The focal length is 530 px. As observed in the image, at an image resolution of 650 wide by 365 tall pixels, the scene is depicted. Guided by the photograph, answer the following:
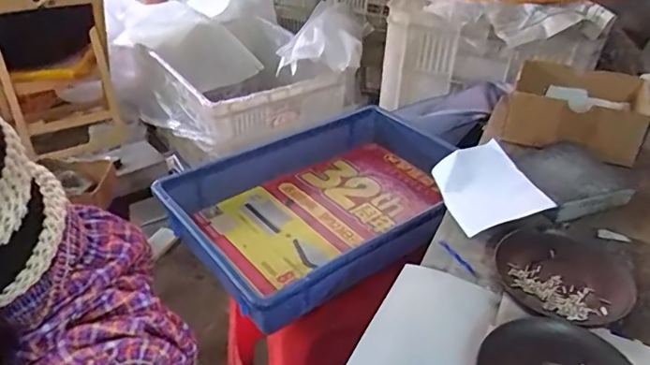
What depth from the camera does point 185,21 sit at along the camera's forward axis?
169.8 cm

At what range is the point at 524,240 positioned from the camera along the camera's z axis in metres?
0.514

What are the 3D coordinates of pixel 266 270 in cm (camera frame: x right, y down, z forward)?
(-7.7, 11.5, 69.1)

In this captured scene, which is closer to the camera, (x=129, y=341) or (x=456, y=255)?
(x=129, y=341)

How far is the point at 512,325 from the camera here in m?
0.425

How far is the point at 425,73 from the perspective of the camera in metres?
1.192

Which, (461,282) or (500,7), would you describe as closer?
(461,282)

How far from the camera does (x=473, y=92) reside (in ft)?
3.383

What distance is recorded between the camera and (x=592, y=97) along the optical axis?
2.325 feet

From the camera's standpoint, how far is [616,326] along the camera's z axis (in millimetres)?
435

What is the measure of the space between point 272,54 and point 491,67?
0.724 metres

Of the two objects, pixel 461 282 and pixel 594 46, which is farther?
pixel 594 46

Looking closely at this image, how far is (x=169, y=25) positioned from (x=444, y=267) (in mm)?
1522

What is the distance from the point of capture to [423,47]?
115.2 centimetres

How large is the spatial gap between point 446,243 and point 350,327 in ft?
0.535

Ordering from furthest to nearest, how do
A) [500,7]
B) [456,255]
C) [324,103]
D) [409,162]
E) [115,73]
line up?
[115,73]
[324,103]
[500,7]
[409,162]
[456,255]

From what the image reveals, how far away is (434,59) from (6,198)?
1022 millimetres

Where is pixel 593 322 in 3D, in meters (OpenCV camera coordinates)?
(0.221, 0.115, 0.436)

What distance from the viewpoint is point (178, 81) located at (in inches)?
54.91

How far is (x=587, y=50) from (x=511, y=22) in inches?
7.56

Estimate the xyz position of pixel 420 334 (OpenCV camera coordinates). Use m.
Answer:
(0.077, 0.123, 0.426)

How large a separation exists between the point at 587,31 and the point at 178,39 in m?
1.210

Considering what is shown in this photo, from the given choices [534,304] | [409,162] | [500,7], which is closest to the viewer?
[534,304]
